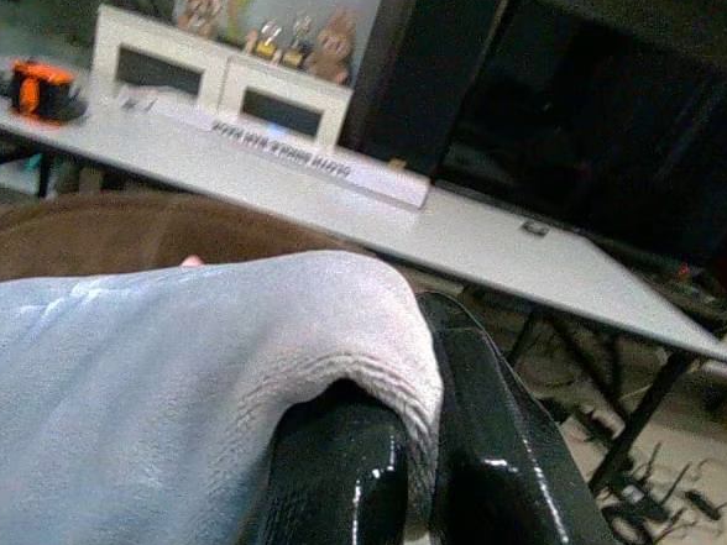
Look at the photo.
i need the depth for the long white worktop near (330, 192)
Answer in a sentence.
From the lens, the long white worktop near (330, 192) is about 104.7 centimeters away.
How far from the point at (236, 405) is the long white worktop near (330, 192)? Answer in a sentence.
The long white worktop near (330, 192) and the point at (236, 405) are 99.8 centimeters apart.
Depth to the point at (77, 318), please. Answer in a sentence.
The distance between the lens and the point at (77, 318) is 11.9 centimeters.
